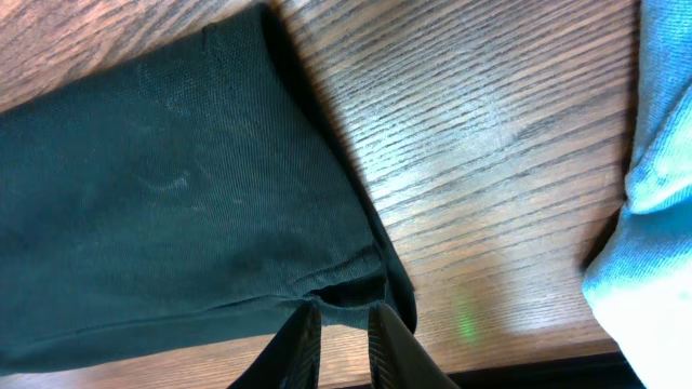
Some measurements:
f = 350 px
> Along the line the hand is pointing, how far ahead of the fingertips does the black cloth near x=190, y=222 lie? [m] Round it.
0.06 m
> how far forward along the gripper's axis is the grey-blue garment near x=638, y=282 relative to the finger tips
[m] Round it.
0.04 m
> left or right to line up w/ the grey-blue garment near x=638, y=282?
right
